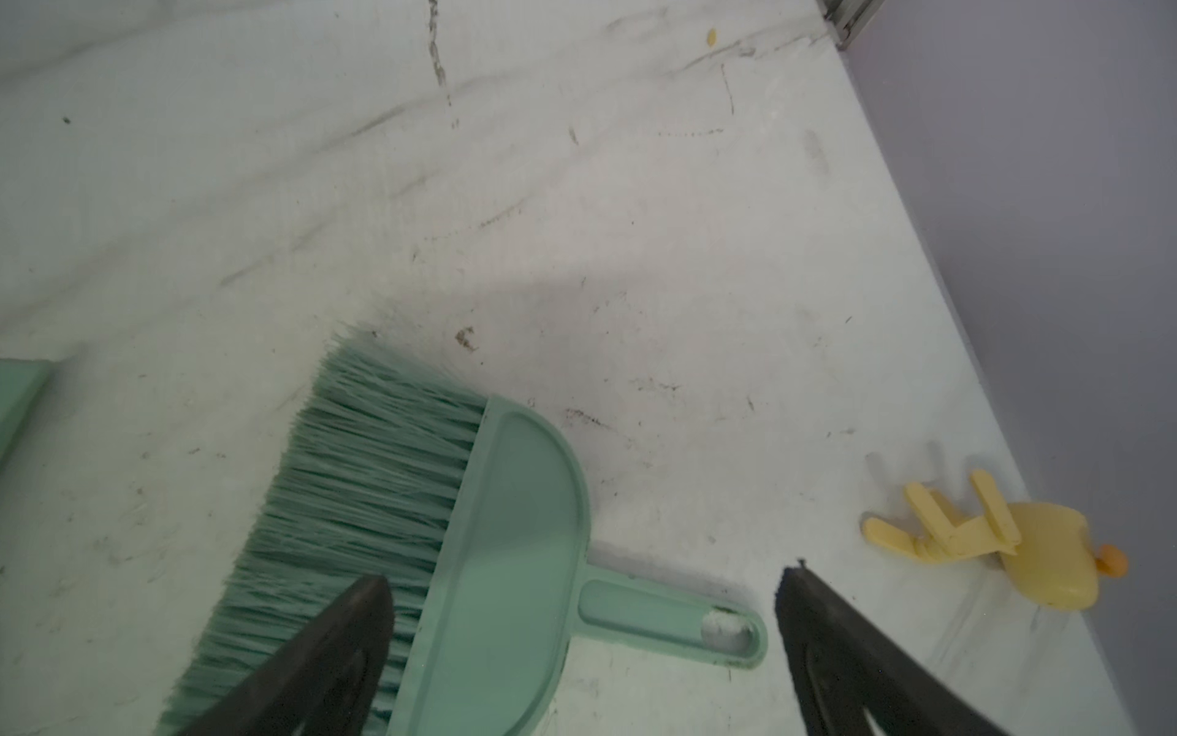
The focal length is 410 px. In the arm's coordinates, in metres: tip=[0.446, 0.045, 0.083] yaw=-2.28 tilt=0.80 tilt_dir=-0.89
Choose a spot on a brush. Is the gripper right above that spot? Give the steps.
Brush: at (509, 541)
Going straight down, the gripper lands at: (542, 554)
Offset right in the image ≈ -0.012 m
Offset up in the image ≈ 0.004 m
Image right, in the arm's axes = (cos(yaw), sin(yaw)) = (cos(-2.28), sin(-2.28)) = (-0.651, -0.759)
Image up, in the arm's axes = (-sin(yaw), cos(yaw)) = (0.759, -0.651)
Move = offset right · image right + offset up · image up = -0.012 · (-0.651, -0.759) + 0.004 · (0.759, -0.651) = (0.011, 0.007) m
Target = tip + move = (0.446, 0.045) + (0.011, 0.007) = (0.457, 0.052) m
Length of the move = √(0.011² + 0.007²) = 0.013 m
Lined up (within 0.02 m)? 0.013 < 0.02, so yes
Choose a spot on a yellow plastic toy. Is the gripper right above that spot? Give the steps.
Yellow plastic toy: at (1044, 560)
Going straight down, the gripper lands at: (542, 554)
Offset right in the image ≈ 0.218 m
Offset up in the image ≈ -0.007 m
Image right, in the arm's axes = (cos(yaw), sin(yaw)) = (cos(-2.28), sin(-2.28)) = (-0.651, -0.759)
Image up, in the arm's axes = (-sin(yaw), cos(yaw)) = (0.759, -0.651)
Move = offset right · image right + offset up · image up = 0.218 · (-0.651, -0.759) + (-0.007) · (0.759, -0.651) = (-0.147, -0.161) m
Target = tip + move = (0.446, 0.045) + (-0.147, -0.161) = (0.299, -0.116) m
Length of the move = √((-0.147)² + (-0.161)²) = 0.218 m
Lined up (within 0.02 m)? 0.218 ≥ 0.02, so no
